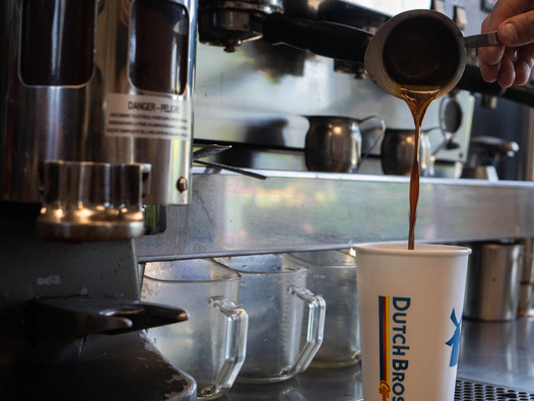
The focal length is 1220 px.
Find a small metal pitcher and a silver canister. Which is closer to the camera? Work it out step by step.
Small metal pitcher: pixel (338, 142), depth ≈ 125.9 cm
Silver canister: pixel (493, 281), depth ≈ 152.1 cm
Compare the depths: 125.9 < 152.1
Closer: small metal pitcher
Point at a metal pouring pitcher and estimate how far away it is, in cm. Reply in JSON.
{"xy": [420, 53], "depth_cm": 103.0}
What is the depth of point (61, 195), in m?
0.808
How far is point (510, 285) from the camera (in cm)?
152.8
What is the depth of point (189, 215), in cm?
107.5
